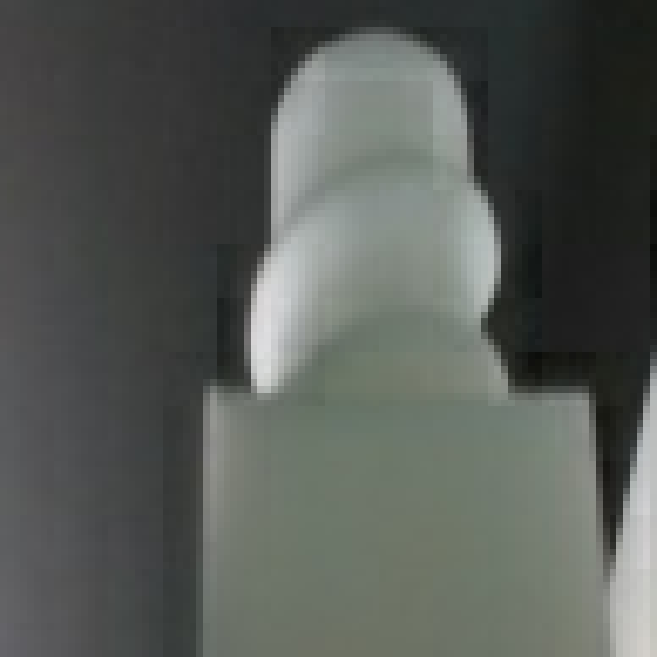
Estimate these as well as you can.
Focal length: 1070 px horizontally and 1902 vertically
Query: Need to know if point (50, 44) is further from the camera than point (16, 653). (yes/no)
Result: No.
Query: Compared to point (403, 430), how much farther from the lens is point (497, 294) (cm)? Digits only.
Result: 10.0
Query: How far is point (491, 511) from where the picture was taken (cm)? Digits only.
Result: 7.8
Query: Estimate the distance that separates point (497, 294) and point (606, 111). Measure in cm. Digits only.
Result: 2.4
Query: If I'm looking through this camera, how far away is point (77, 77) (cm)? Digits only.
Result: 17.4
